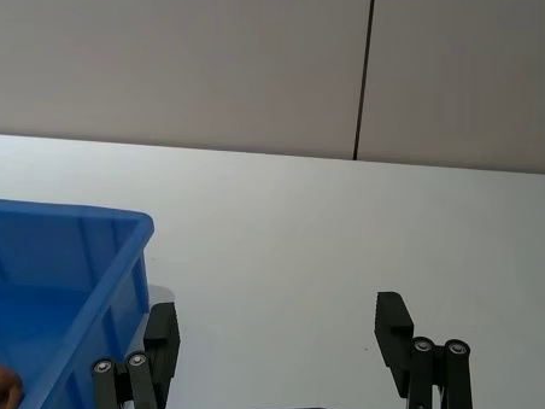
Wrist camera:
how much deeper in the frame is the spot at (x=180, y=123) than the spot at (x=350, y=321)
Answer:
23.2 cm
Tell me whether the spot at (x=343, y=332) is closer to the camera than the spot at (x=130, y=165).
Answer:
Yes
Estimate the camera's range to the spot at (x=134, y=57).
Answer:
53.3 cm
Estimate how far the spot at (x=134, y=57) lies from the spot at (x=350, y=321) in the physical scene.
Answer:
38.1 cm
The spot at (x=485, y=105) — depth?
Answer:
51.2 cm
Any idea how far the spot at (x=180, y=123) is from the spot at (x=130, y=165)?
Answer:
8.4 cm
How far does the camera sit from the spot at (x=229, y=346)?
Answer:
31.9 cm
